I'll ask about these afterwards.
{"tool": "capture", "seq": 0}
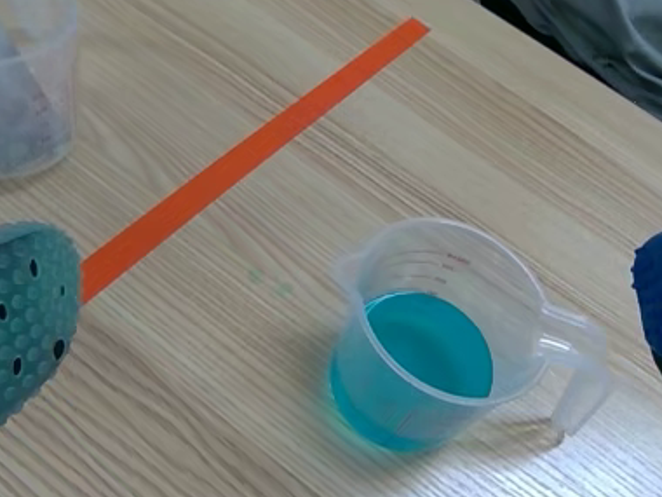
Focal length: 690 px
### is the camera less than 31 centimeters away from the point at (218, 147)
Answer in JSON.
{"value": false}

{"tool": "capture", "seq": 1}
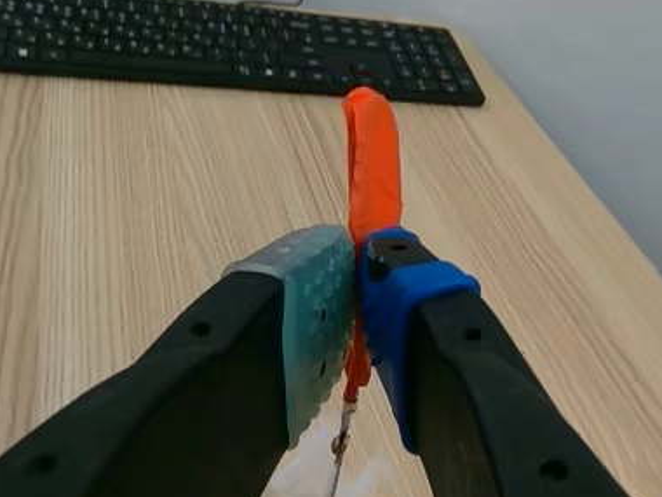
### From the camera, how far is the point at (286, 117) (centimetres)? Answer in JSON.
{"value_cm": 52.4}

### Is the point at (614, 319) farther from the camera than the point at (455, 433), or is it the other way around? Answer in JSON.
{"value": "point at (614, 319)"}

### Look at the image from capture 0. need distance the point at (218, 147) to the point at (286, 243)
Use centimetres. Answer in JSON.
{"value_cm": 8.0}

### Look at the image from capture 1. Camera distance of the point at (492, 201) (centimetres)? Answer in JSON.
{"value_cm": 49.5}

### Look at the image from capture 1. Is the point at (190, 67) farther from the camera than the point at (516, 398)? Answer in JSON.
{"value": true}

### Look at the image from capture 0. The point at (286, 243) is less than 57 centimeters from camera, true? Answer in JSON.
{"value": true}

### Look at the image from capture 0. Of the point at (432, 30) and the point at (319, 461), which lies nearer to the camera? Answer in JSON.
{"value": "point at (319, 461)"}

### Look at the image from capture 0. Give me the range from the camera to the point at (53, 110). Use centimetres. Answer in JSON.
{"value_cm": 36.5}

